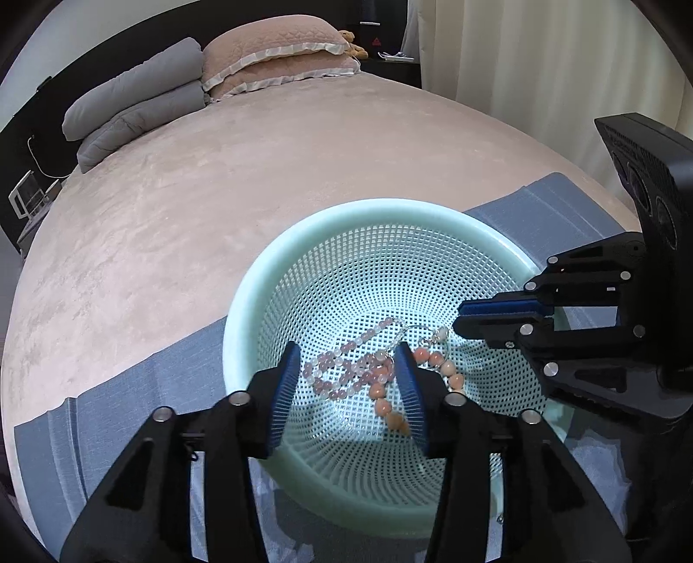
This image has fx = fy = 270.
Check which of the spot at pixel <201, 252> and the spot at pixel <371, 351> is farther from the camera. spot at pixel <201, 252>
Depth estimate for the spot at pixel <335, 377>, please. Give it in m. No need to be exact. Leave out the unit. 0.18
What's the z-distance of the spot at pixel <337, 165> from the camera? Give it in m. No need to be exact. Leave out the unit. 0.37
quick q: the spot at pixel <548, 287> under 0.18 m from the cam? yes
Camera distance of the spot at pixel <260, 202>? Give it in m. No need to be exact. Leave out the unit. 0.32
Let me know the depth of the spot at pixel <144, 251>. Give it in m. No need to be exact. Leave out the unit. 0.28
